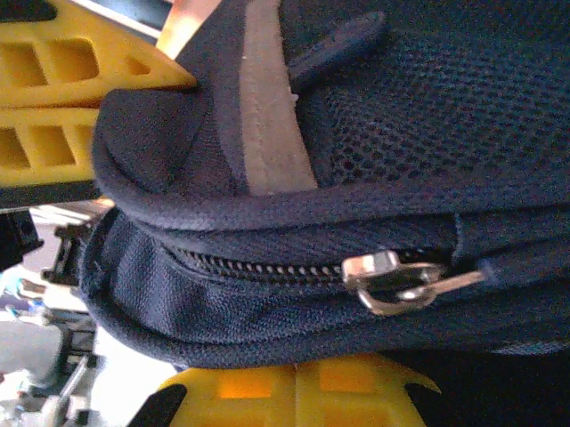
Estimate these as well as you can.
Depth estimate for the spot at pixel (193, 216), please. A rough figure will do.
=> Approximately 0.06 meters
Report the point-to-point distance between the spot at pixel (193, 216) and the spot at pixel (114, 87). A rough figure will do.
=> Approximately 0.06 meters
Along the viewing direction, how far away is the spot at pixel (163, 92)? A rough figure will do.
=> Approximately 0.10 meters
